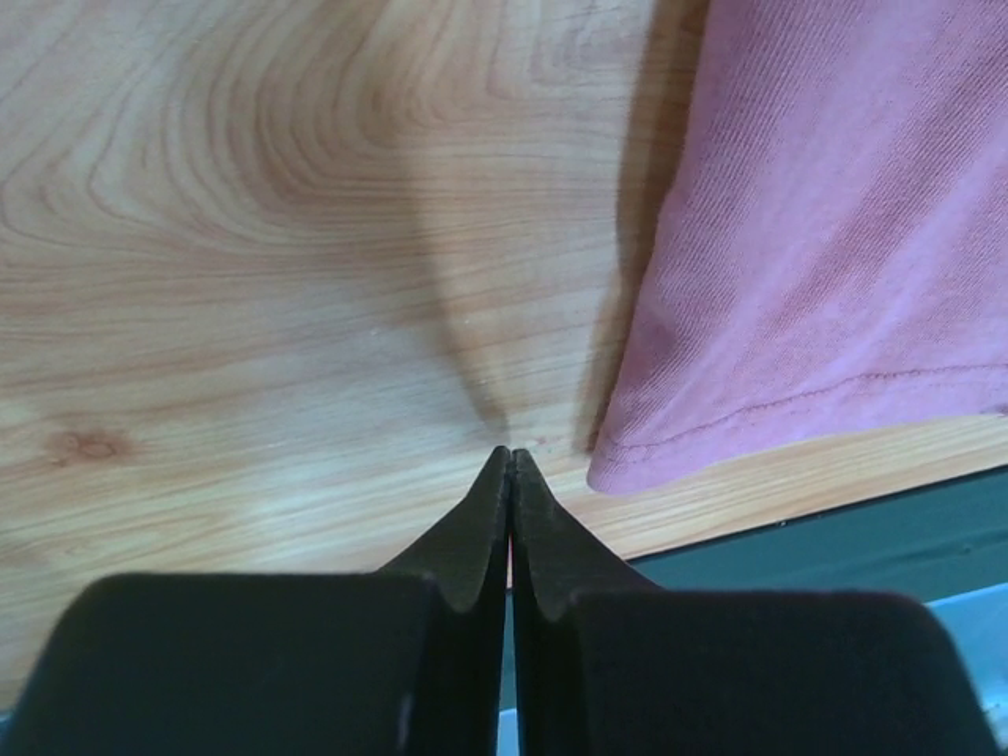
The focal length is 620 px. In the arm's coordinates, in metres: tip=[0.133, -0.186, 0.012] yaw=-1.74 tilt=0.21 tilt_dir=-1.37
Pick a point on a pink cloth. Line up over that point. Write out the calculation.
Pink cloth: at (824, 295)
Going straight down, the gripper lands at: (504, 443)
Error right in the picture ≈ 0.067 m
Error up in the picture ≈ 0.042 m
Picture right, in the arm's axes = (cos(yaw), sin(yaw)) = (cos(-1.74), sin(-1.74)) = (-0.168, -0.986)
Picture up, in the arm's axes = (-sin(yaw), cos(yaw)) = (0.986, -0.168)
Move = error right · picture right + error up · picture up = 0.067 · (-0.168, -0.986) + 0.042 · (0.986, -0.168) = (0.030, -0.073) m
Target = tip + move = (0.133, -0.186) + (0.030, -0.073) = (0.163, -0.259) m
Distance to move = √(0.030² + (-0.073)²) = 0.079 m
Lined up to begin with (within 0.02 m)? 0.079 ≥ 0.02, so no
